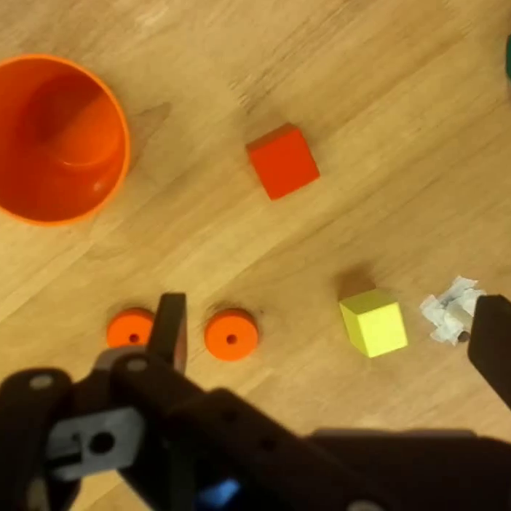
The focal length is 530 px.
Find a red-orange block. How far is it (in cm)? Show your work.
Pixel: (279, 153)
Endpoints: (269, 133), (297, 189)
Apparent span = sqrt((297 - 269)**2 + (189 - 133)**2) = 63 px
Real span ~ 3.6 cm
Distance = focal length * real span / apparent span = 530 * 3.6 / 63 = 30.3 cm
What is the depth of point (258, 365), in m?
0.38
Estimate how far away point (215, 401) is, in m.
0.10
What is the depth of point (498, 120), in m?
0.34
